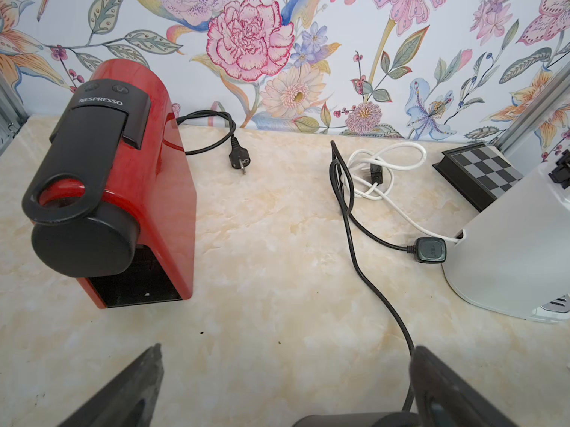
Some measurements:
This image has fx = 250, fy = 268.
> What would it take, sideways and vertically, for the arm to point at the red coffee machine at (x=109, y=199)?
4.9 inches left / 0.8 inches up
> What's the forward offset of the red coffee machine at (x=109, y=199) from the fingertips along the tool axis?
about 4.0 inches
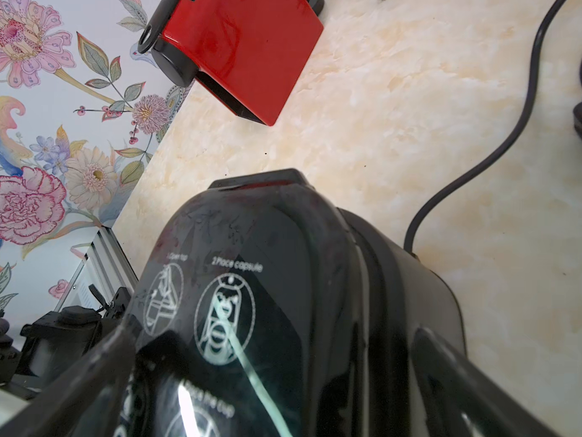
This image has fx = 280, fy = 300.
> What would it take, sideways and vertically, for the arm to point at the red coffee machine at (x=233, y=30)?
2.2 inches left / 3.6 inches up
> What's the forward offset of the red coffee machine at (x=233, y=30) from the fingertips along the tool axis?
about 14.0 inches
